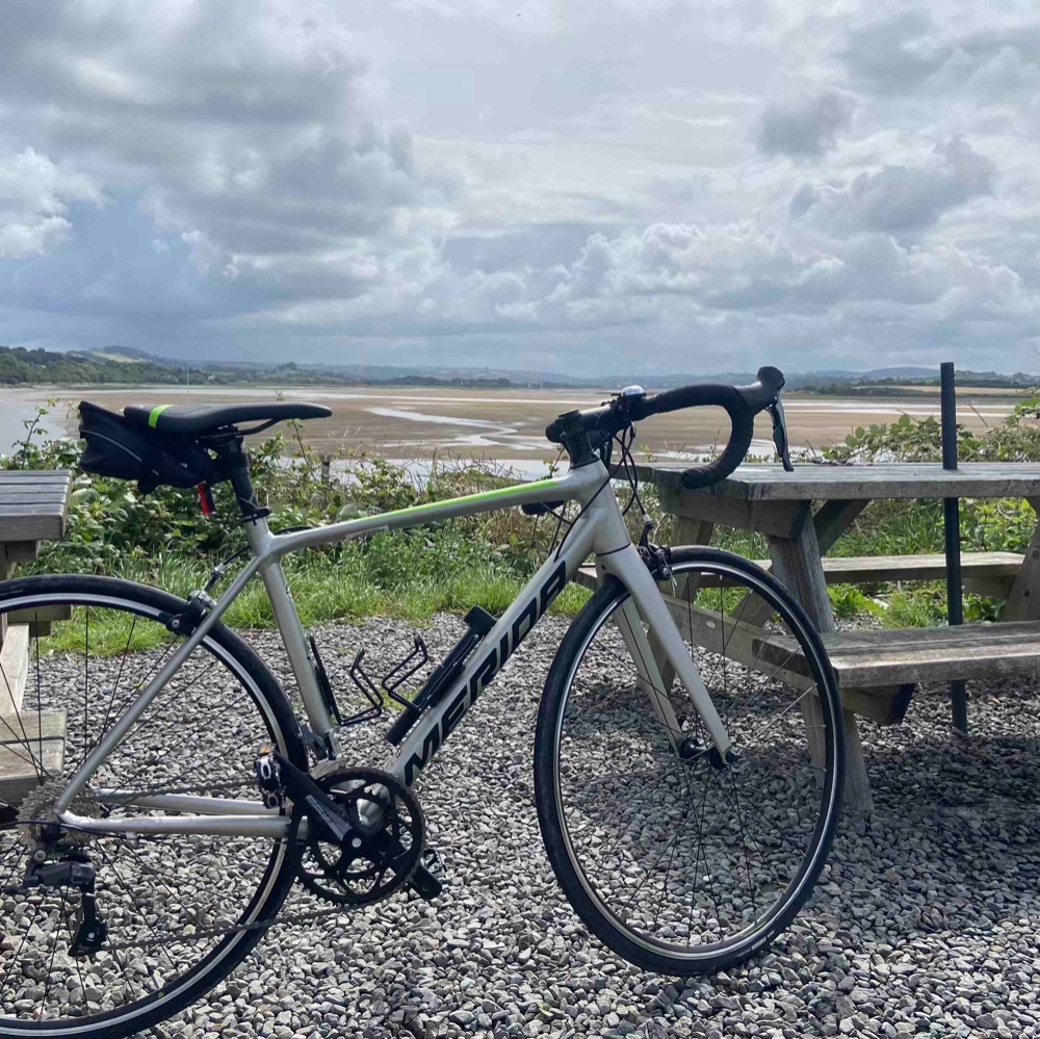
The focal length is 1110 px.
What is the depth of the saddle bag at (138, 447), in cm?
218.8
